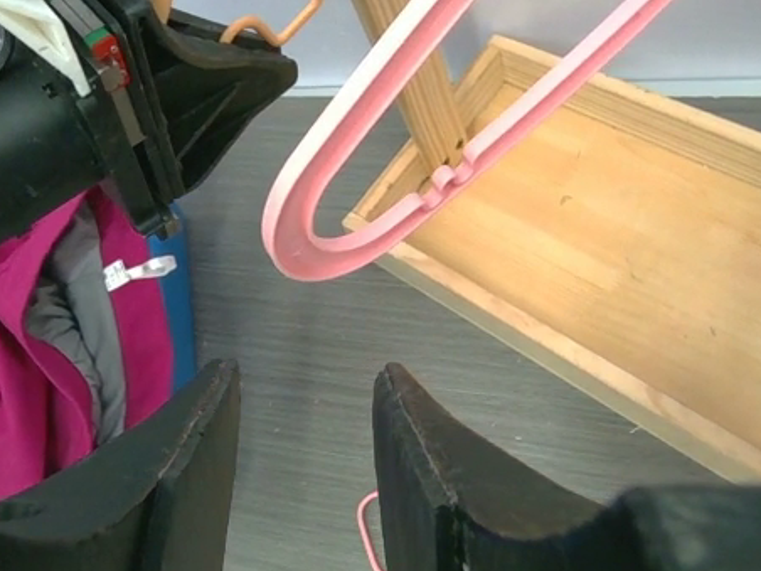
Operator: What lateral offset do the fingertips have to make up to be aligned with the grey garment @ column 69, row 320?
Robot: 7.0in left
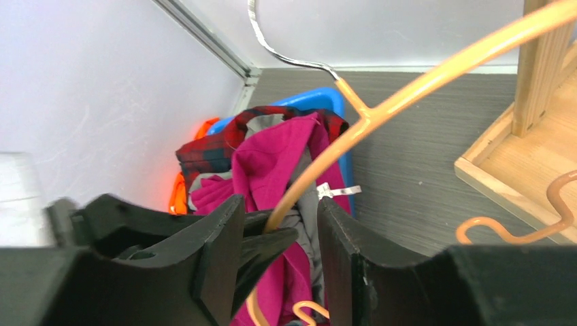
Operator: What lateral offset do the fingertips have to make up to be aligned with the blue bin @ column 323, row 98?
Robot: 2.8in right
